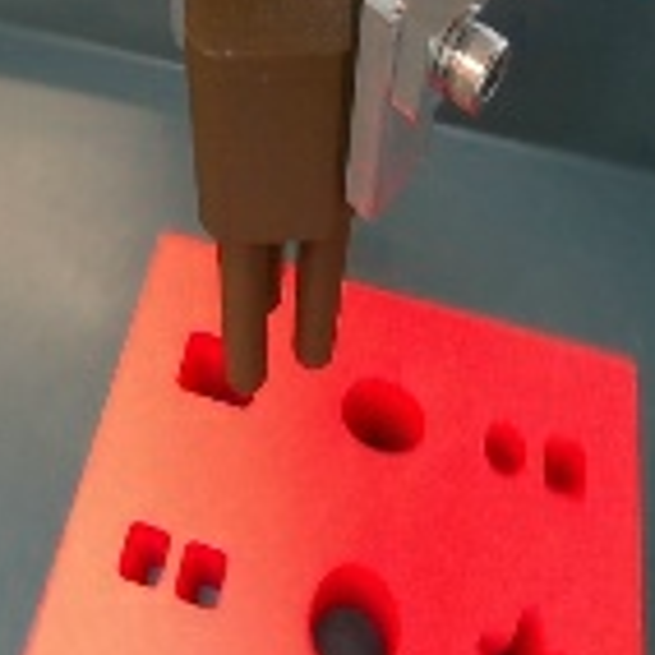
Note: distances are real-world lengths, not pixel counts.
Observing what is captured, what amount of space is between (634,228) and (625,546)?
0.18m

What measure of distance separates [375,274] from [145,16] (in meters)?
0.20

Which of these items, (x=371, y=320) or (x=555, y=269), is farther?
(x=555, y=269)

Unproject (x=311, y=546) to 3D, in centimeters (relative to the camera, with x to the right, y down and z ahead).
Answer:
(-0.7, 6.7, 30.4)

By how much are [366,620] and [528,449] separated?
0.09 metres

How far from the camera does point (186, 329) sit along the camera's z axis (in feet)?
1.11

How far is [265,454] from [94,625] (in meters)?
0.09

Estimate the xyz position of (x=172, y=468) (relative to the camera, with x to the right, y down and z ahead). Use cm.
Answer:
(-6.7, 4.5, 31.2)

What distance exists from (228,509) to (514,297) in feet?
0.64

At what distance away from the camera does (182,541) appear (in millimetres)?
301

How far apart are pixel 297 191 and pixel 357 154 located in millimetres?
15

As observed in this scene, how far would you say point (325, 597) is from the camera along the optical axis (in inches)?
12.45

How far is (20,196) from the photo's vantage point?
42.2 centimetres

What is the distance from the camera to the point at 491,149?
0.45 metres

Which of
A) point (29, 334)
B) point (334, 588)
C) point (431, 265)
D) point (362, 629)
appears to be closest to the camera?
point (334, 588)

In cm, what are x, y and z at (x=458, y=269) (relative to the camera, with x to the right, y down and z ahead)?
(7.4, -2.5, 41.9)

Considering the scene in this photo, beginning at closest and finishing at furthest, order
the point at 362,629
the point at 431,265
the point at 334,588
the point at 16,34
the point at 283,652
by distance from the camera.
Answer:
the point at 283,652 → the point at 334,588 → the point at 362,629 → the point at 431,265 → the point at 16,34

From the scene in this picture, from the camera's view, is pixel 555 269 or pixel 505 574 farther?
pixel 555 269

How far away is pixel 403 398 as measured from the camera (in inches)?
13.31

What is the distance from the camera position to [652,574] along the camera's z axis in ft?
1.18

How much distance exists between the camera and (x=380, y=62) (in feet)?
0.37

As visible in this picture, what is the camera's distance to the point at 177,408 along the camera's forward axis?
1.059 ft

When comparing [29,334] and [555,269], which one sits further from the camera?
[555,269]
